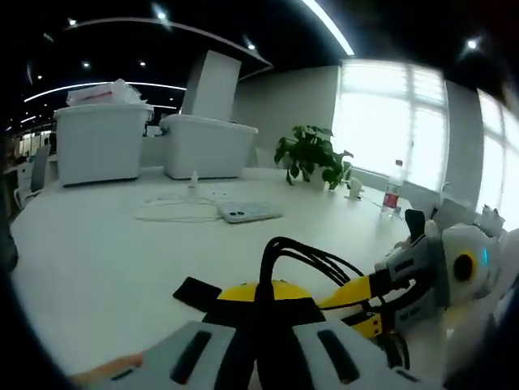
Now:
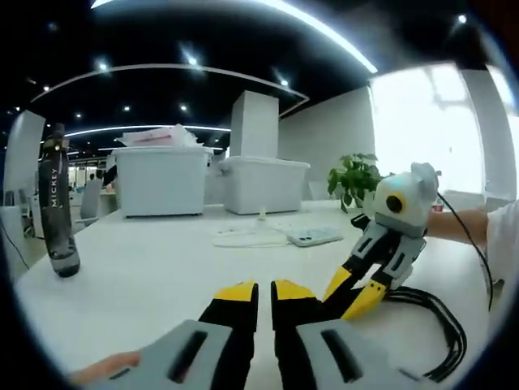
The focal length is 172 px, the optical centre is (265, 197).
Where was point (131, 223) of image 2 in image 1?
[68, 192]
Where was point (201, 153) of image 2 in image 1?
[139, 111]
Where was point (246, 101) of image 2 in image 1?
[207, 61]
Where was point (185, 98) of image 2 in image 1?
[145, 54]
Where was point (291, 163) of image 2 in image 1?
[236, 126]
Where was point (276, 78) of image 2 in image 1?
[243, 41]
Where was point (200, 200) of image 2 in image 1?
[135, 162]
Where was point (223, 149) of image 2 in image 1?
[177, 108]
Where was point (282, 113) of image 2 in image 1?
[242, 77]
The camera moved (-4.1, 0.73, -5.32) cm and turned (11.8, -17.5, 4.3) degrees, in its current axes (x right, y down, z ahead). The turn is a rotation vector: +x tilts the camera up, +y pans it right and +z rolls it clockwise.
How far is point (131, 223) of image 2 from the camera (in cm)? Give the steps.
In image 1: (68, 192)
Lens distortion: too large to triangulate
Estimated depth ≈ 45.7 cm
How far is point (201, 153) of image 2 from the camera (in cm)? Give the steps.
In image 1: (139, 111)
Lens distortion: too large to triangulate
Estimated depth ≈ 62.0 cm
